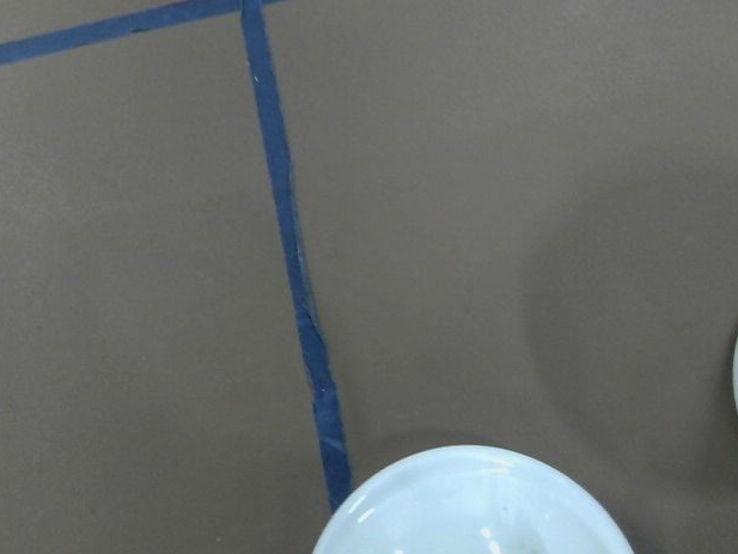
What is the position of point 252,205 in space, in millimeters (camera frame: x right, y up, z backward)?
(-45, 28, -215)

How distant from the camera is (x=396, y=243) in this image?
0.209m

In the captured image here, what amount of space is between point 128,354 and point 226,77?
115 millimetres

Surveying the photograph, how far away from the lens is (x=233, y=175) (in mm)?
217

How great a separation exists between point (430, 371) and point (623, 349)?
0.069 meters

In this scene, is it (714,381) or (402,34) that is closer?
(714,381)

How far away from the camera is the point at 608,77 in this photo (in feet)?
0.709

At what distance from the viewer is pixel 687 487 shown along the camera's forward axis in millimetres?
189

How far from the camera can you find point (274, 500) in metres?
0.195

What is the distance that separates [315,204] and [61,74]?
0.121m

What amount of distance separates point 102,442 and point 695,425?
0.211m

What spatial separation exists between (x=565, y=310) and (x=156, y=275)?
0.153m

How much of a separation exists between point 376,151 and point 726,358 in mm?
147

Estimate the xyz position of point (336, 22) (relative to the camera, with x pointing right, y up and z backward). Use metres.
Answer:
(-0.013, 0.103, -0.226)

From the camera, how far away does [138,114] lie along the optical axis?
0.735 feet

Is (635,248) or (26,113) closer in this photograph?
(635,248)

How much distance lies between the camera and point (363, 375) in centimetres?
20.1

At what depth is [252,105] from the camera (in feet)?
0.728

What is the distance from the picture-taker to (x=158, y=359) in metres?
0.206

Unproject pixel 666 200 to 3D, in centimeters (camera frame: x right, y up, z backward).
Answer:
(11.1, 2.8, -20.7)

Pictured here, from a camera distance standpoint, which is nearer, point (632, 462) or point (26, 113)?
point (632, 462)
